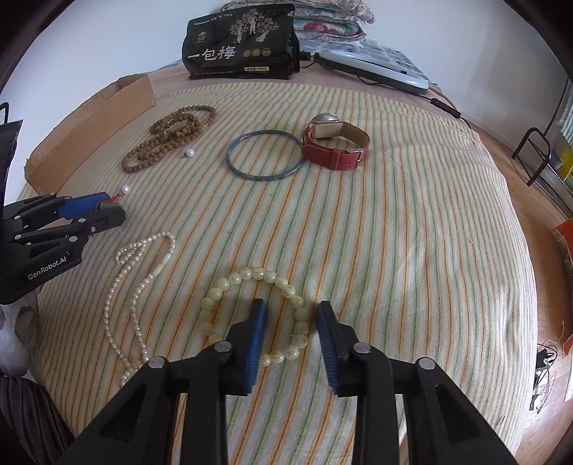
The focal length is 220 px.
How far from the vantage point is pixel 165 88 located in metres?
0.317

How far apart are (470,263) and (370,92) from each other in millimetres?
309

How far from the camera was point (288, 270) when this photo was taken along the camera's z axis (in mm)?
133

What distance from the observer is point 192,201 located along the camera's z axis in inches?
6.22

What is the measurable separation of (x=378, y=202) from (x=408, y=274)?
0.061 metres

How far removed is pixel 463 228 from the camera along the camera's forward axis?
0.488 ft

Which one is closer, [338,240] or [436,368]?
[436,368]

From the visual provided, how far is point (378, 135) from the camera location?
203 mm

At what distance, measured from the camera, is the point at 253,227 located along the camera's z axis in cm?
14.7

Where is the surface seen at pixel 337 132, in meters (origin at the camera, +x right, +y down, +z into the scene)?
(0.048, -0.112, 0.188)

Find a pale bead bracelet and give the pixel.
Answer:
(297, 302)

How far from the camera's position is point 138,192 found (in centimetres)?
16.6

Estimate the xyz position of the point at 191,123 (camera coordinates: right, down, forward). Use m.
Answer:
(-0.111, -0.145, 0.207)

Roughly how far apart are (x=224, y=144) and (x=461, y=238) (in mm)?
233

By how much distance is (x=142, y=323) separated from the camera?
11.3 cm

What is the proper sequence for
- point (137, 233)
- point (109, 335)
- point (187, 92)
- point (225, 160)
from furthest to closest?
point (187, 92)
point (225, 160)
point (137, 233)
point (109, 335)

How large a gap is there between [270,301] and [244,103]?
249mm

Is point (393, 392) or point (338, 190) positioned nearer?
point (393, 392)
